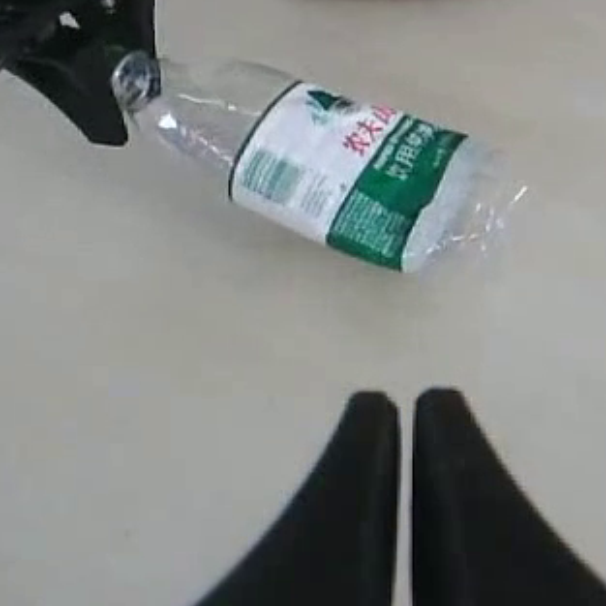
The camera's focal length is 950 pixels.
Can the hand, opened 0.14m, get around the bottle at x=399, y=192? yep
